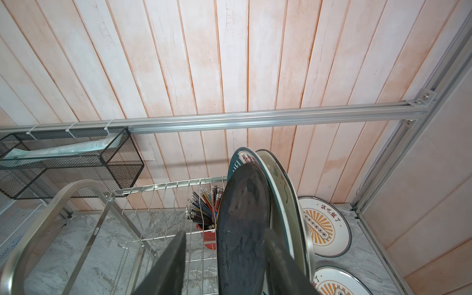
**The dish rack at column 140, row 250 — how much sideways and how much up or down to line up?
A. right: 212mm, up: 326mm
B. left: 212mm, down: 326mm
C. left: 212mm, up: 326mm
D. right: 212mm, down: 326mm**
B. left: 212mm, down: 326mm

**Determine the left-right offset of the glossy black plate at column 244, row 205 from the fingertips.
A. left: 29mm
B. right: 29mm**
B. right: 29mm

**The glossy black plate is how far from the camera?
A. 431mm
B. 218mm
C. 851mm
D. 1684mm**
B. 218mm

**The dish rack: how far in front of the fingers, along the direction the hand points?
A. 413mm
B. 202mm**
B. 202mm

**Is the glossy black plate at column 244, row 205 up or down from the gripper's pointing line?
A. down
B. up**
A. down

